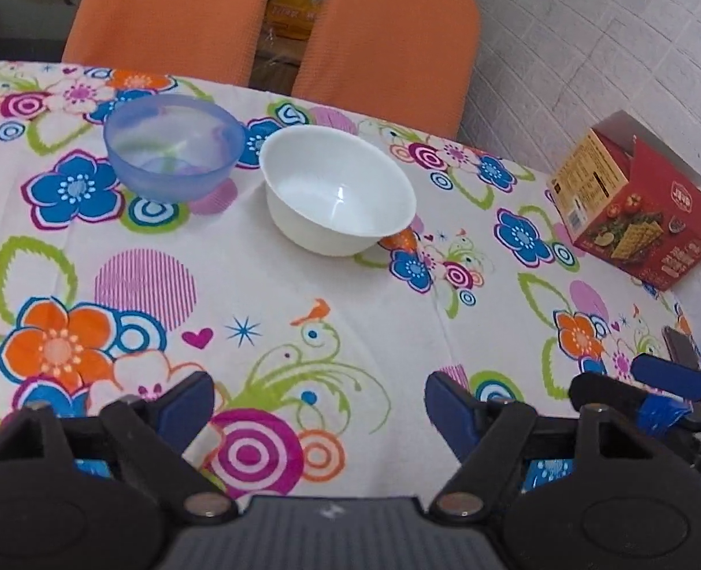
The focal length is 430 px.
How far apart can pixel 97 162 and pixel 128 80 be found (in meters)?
0.133

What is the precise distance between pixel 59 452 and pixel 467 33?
3.236 ft

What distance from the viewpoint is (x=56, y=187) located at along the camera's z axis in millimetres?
245

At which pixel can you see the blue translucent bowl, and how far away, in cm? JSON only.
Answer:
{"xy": [174, 156], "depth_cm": 30.8}

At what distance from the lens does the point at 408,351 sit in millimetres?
285

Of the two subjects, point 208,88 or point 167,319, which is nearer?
point 167,319

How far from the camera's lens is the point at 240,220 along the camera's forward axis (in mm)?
295

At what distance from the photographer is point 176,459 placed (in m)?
0.072

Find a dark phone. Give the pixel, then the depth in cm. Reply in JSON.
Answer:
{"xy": [678, 347], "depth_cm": 43.8}

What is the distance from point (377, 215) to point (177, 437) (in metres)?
0.244

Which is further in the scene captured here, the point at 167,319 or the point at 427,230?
the point at 427,230

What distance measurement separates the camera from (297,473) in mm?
207

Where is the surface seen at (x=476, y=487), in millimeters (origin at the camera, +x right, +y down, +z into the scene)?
(22, 35, 67)

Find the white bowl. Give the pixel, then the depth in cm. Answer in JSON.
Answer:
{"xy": [337, 191], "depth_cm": 34.4}

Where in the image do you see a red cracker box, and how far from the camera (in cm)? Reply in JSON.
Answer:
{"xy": [635, 214], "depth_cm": 42.7}

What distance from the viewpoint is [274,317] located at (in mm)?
260

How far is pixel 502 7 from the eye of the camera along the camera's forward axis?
0.939 meters

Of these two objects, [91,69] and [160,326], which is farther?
[91,69]

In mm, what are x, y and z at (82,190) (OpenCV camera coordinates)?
(-187, -65, 254)

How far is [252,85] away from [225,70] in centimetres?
27.3

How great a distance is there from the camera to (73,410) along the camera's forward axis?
0.577 feet
